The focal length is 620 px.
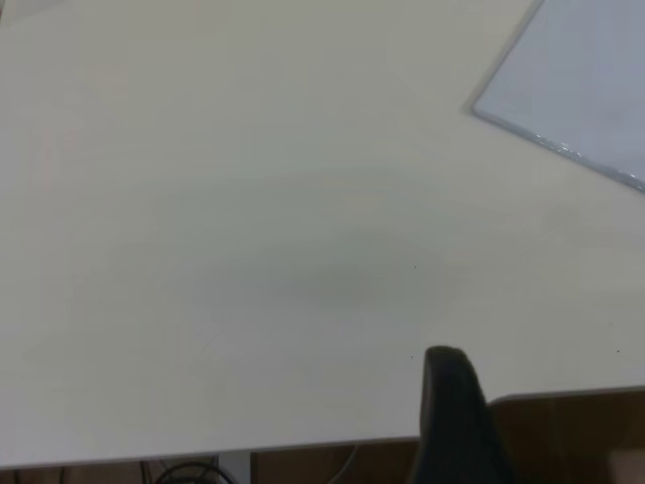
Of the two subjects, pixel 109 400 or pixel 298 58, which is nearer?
pixel 109 400

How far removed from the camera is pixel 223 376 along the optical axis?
0.470m

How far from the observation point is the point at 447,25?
2.005ft

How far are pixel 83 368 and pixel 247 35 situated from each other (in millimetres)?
350

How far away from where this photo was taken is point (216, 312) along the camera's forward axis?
0.492m

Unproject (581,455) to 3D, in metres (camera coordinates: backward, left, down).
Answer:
(-1.153, -0.465, 0.381)

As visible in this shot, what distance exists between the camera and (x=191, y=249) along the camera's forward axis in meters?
0.517

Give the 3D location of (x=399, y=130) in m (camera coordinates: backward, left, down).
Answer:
(-0.561, -0.064, -0.108)

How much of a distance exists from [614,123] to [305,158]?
27.5 centimetres

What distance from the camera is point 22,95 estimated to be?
59.3cm

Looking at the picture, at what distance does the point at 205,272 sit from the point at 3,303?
0.533 feet

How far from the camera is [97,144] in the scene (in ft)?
1.855

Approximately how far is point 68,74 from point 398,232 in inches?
14.05

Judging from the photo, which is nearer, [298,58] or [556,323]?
[556,323]

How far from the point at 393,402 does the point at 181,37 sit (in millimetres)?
409

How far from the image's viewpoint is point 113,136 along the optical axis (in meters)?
0.569

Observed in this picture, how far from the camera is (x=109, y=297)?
50.1 cm

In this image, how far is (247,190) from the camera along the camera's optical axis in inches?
21.26

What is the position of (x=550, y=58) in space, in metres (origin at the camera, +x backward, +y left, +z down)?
(-0.585, -0.208, -0.179)

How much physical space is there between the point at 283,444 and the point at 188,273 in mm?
158
